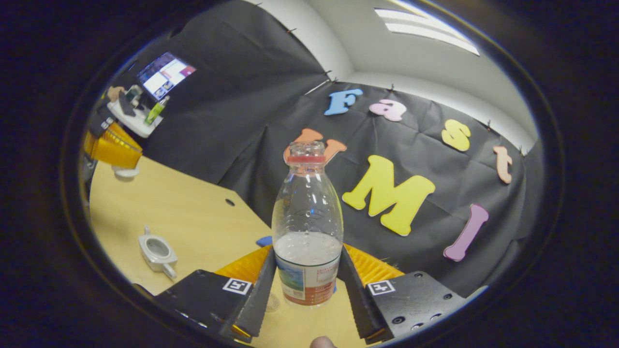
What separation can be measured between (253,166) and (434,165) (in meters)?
1.091

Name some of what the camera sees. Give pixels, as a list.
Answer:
- water bottle (308, 227)
- teapot (157, 251)

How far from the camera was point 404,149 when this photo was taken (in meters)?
0.694

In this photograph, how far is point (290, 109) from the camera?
120.0 centimetres

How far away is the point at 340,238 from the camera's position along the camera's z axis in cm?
11.5

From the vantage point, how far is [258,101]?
1.032 metres

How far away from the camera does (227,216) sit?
56.8 centimetres

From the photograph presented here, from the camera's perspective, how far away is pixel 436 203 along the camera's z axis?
495mm

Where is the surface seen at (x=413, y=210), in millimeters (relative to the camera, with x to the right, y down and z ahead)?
(430, 154, 532)

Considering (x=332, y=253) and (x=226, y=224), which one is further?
(x=226, y=224)

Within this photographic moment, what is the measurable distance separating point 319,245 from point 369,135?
33.79 inches

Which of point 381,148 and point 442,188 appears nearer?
point 442,188

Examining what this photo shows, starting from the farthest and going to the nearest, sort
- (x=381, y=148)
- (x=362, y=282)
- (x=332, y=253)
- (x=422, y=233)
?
(x=381, y=148)
(x=422, y=233)
(x=332, y=253)
(x=362, y=282)

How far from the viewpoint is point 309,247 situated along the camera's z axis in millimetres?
103

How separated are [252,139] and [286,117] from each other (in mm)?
339

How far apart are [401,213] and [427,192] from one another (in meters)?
0.172

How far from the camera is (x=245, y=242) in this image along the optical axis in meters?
0.479

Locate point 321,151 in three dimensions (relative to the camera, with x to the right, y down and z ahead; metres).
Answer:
(0.008, -0.023, 0.117)
